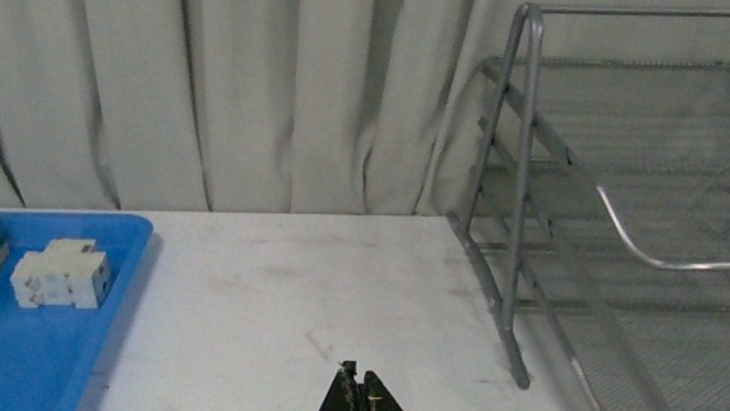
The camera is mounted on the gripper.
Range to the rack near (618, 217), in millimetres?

It's roughly 347mm from the lens.

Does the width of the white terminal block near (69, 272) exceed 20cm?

nope

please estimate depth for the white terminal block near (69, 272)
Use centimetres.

About 54cm from the camera.

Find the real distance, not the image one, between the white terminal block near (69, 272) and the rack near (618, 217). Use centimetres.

My estimate is 43cm.

